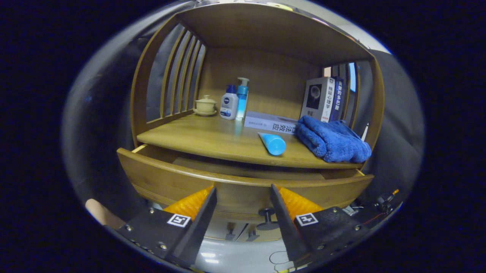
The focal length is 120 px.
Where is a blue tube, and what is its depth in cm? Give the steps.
Position in the image: (272, 143)
Endpoints: (264, 147), (281, 137)
Size in pixels = √((281 - 264)² + (147 - 137)²) = 20 px
Physical size ≈ 3.2 cm
Depth = focal length · physical size / size in pixels = 120 · 3.2 / 20 = 19.2 cm
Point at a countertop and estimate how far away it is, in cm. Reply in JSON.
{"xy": [212, 138], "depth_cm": 23.5}
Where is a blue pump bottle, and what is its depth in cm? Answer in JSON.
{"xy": [242, 98], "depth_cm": 42.2}
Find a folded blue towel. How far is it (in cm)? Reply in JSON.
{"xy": [331, 141], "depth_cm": 19.8}
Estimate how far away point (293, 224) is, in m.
0.066
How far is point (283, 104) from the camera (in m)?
0.511
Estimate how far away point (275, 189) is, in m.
0.128
